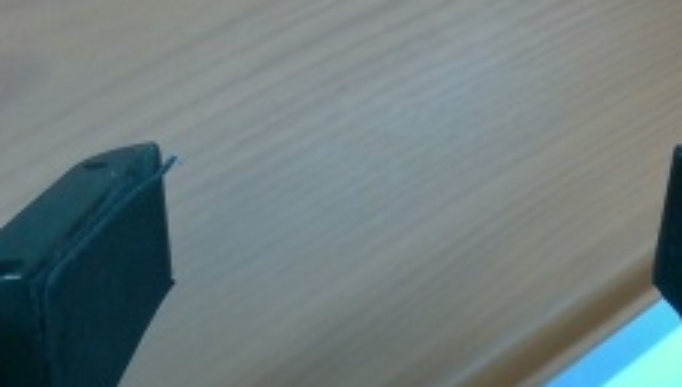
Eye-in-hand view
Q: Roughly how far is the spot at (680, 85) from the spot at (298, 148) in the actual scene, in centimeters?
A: 10.4 cm.
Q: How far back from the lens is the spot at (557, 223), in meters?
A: 0.153 m.
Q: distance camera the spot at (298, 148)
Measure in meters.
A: 0.156 m.
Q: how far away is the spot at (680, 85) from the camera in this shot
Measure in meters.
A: 0.172 m.
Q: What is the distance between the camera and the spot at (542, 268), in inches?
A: 5.8 in.
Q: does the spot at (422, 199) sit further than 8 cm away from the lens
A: Yep.
